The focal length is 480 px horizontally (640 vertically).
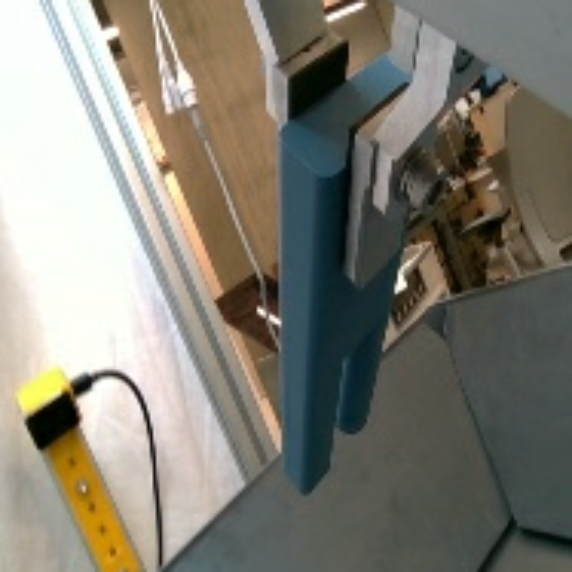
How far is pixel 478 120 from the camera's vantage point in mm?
4086

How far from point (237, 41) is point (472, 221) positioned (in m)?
2.05

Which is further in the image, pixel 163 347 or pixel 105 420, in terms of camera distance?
pixel 163 347

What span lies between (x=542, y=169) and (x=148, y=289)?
2.21m

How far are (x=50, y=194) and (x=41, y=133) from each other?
54mm

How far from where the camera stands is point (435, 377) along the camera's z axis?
0.58m

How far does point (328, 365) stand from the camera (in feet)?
0.54

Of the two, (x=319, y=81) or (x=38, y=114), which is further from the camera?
(x=38, y=114)

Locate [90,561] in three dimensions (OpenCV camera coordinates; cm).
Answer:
(-21.4, 22.6, 51.8)

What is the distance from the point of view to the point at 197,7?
3.05m

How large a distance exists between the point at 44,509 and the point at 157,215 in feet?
0.87

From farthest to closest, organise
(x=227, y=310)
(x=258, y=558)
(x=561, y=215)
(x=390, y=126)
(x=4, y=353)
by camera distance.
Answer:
(x=561, y=215), (x=227, y=310), (x=4, y=353), (x=258, y=558), (x=390, y=126)

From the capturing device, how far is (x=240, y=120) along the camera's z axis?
308.9 cm

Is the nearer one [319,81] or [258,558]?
[319,81]

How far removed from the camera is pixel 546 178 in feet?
7.33

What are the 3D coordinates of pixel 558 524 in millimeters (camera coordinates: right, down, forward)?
(254, 167, 425)

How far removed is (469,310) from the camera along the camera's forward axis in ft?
1.97

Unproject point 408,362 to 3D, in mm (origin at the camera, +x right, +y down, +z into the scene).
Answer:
(155, 73, 597)

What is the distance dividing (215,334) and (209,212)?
2770 millimetres

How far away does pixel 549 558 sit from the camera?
41.6 cm

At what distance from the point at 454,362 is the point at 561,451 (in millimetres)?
171

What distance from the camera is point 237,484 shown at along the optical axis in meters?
0.58

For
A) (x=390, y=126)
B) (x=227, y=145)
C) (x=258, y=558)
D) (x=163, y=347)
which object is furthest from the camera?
(x=227, y=145)
